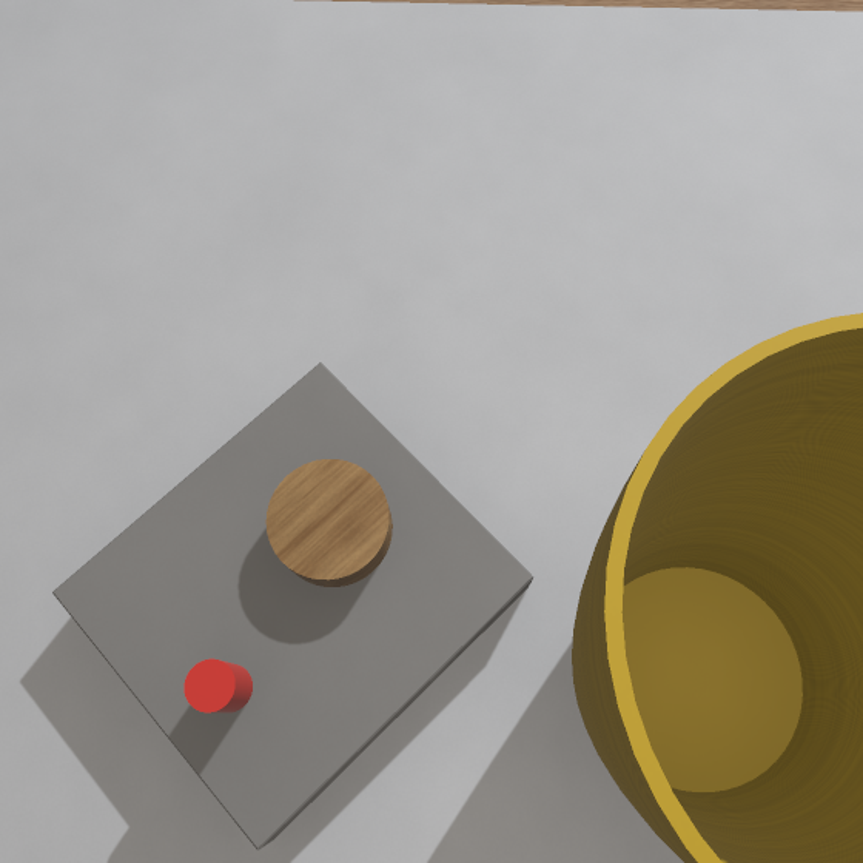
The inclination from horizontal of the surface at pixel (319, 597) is 0 degrees.
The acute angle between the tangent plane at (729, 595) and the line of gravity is 90 degrees.
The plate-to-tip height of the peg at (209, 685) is 2.0 centimeters.
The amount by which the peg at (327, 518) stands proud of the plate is 1.4 centimeters.
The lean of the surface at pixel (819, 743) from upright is 9 degrees.
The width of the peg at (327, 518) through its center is 3.5 centimeters.
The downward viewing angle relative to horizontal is 72 degrees.
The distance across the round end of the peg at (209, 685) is 1.3 centimeters.
